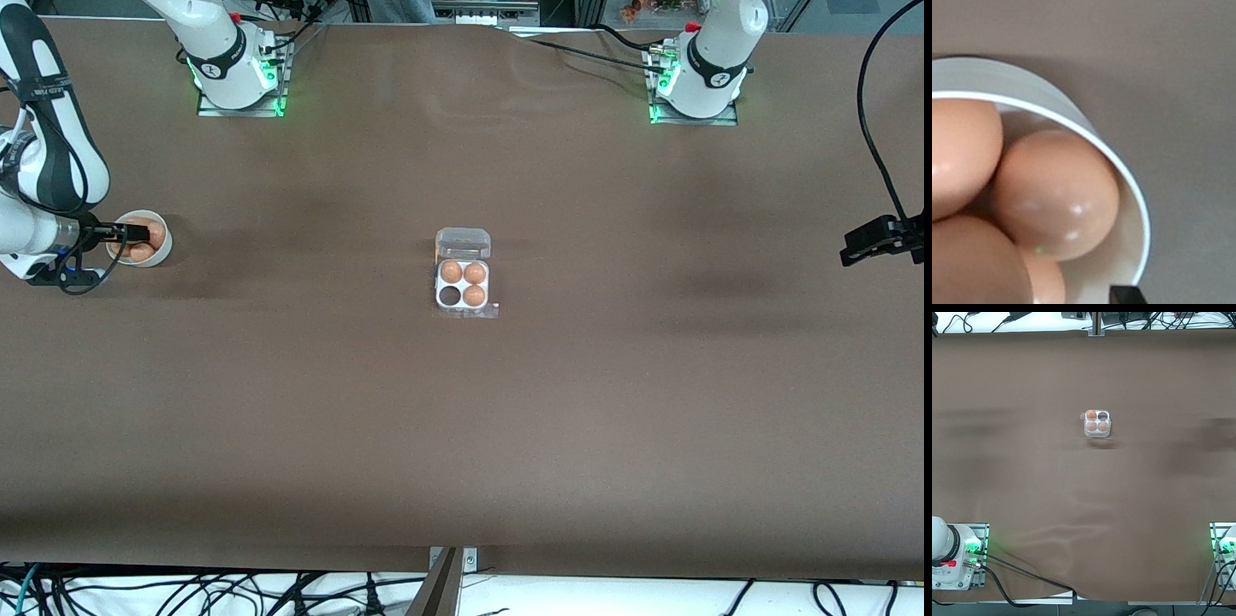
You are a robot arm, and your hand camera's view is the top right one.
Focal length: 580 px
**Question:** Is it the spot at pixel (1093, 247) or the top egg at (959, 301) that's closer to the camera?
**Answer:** top egg at (959, 301)

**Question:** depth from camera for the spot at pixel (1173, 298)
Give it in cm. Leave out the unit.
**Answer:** 27.0

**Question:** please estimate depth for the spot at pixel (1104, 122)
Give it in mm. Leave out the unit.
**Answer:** 215

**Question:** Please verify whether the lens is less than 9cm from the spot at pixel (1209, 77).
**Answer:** no

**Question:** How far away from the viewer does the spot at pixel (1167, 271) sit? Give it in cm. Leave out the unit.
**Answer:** 26.1

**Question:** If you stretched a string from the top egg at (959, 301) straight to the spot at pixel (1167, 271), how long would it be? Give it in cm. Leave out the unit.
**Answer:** 12.6

